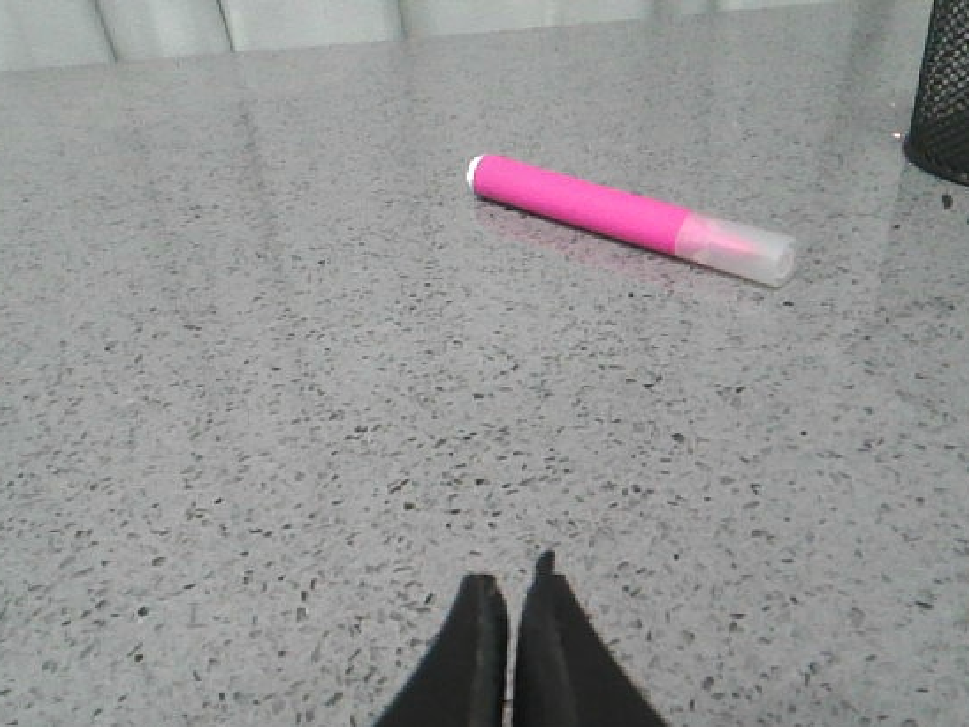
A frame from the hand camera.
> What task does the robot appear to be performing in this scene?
The gripper appears to be positioned to pick up the pink marker, possibly to place it in the black mesh container.
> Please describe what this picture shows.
The picture shows a pink marker with a translucent cap lying on a grey speckled surface, with part of a black mesh container at the right edge, a pale ribbed backdrop behind, and dark gripper tips at the bottom.
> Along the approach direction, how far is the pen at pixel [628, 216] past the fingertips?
19.4cm.
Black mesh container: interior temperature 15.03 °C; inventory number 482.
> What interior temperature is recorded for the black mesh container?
The recorded interior temperature of the black mesh container is 15.03 °C.
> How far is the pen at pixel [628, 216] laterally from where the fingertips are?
Right: 4.1cm.
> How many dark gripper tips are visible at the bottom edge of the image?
Two gripper tips.
